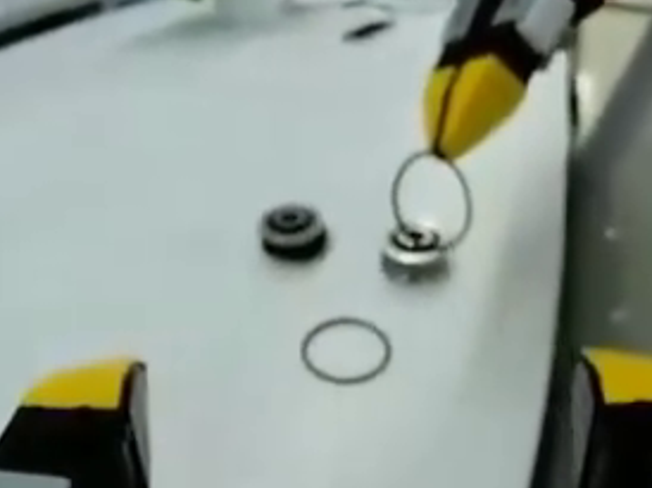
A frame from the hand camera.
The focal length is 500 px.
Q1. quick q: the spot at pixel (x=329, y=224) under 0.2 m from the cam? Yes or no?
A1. no

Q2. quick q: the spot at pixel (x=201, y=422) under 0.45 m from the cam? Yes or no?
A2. yes

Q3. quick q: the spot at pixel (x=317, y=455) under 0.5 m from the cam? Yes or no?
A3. yes

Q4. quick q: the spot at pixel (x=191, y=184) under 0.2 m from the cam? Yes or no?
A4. no

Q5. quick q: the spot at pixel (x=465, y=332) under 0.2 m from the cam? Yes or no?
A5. no

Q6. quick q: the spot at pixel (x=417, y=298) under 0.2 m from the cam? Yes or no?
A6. no

